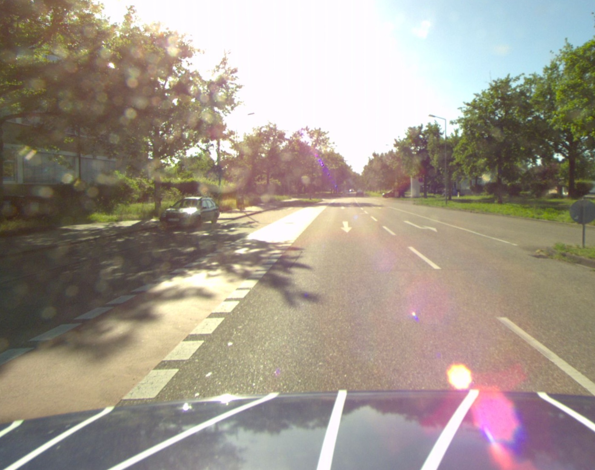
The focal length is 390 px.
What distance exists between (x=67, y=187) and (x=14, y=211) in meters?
5.78

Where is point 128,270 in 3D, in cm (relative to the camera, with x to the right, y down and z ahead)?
(-382, 77, 970)

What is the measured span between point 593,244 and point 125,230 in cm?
1800

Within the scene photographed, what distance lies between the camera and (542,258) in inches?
353

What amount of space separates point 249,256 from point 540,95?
93.1 ft

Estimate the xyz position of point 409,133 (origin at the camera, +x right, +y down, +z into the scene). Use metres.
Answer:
(15.76, -14.03, 51.17)

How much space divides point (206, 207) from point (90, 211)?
289 inches

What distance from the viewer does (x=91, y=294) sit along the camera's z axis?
7533mm

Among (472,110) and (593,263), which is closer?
(593,263)

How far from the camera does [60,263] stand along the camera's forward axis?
10921 mm

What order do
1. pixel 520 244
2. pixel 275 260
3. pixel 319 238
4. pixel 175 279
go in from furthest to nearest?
pixel 319 238, pixel 520 244, pixel 275 260, pixel 175 279

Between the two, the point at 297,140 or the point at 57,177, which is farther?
the point at 297,140

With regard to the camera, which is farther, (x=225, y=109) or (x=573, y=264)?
(x=225, y=109)

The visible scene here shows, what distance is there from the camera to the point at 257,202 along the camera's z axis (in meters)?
43.3

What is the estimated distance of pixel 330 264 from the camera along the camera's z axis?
9.00 m

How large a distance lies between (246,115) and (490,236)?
2698cm

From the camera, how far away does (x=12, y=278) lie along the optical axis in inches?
364

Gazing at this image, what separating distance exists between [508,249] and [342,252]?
4.71 m

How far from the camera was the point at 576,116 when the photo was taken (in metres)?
16.4

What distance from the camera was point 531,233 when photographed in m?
14.1

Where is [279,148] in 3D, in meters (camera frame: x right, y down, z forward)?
(-2.34, -13.82, 61.37)

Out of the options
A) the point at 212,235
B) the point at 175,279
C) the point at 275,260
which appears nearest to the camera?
the point at 175,279

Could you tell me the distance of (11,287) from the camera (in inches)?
337
